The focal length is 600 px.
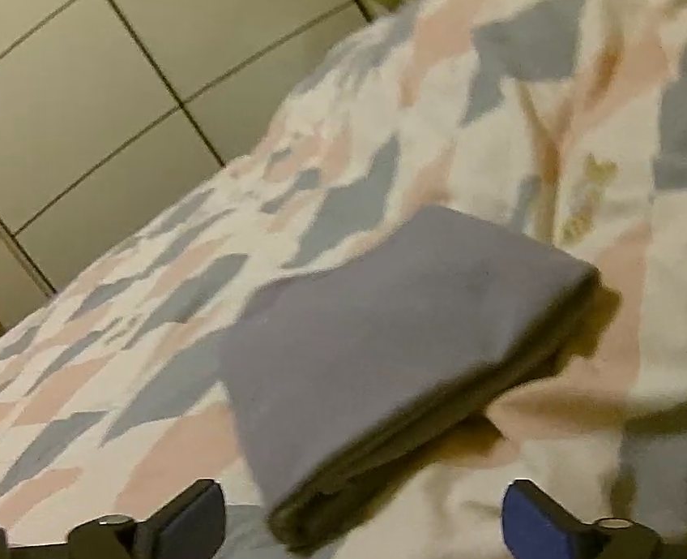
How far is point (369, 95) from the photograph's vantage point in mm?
731

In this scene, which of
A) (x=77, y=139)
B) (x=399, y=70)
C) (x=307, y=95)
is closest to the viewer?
(x=399, y=70)

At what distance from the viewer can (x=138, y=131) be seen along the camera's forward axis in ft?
7.32

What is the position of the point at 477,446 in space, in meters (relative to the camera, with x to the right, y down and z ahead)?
(0.066, 0.081, 0.285)

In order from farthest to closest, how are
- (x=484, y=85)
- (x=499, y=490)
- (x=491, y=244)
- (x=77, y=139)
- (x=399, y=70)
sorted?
1. (x=77, y=139)
2. (x=399, y=70)
3. (x=484, y=85)
4. (x=491, y=244)
5. (x=499, y=490)

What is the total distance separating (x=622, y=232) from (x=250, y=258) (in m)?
0.53

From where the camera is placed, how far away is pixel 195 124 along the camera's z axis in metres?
2.28

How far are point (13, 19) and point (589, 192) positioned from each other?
237.2 cm

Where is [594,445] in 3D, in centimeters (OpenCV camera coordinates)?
(11.4, 7.3, 25.1)

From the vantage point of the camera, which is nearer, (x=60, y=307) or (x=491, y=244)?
(x=491, y=244)

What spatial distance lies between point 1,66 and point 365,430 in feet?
7.82

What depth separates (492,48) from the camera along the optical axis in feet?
1.81

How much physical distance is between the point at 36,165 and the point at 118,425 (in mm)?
1986

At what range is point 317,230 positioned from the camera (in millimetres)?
696

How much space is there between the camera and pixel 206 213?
1.16m

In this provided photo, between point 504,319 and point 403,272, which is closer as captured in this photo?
point 504,319

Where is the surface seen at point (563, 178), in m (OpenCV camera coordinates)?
(0.157, -0.076, 0.414)

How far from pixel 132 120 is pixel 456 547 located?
7.457 ft

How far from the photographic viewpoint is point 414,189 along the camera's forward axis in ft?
1.88

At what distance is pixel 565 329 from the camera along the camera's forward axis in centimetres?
29.2

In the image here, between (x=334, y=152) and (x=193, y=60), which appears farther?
(x=193, y=60)

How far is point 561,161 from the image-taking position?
0.43 metres

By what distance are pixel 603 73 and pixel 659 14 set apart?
77mm
